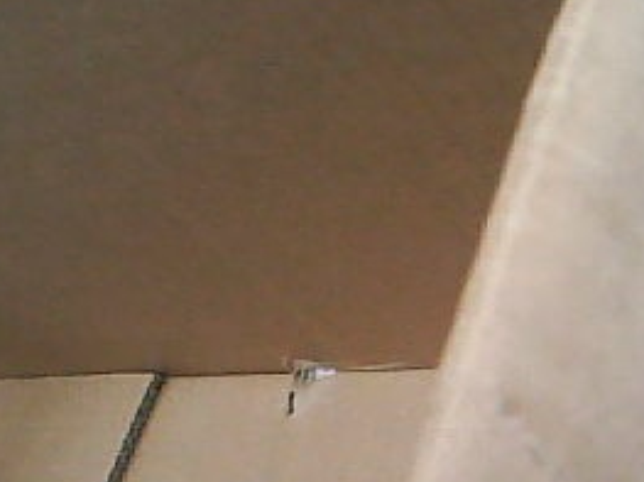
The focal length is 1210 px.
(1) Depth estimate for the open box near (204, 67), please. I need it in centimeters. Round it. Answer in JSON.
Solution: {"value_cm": 28}
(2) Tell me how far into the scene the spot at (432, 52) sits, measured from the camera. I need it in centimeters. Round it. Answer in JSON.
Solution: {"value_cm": 25}
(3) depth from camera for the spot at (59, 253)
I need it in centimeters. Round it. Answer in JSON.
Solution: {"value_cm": 38}
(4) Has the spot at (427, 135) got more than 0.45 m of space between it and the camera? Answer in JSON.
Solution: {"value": false}
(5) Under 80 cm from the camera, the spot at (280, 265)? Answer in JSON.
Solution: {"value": true}
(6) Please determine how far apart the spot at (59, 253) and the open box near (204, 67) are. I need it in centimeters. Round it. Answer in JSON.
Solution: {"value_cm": 12}
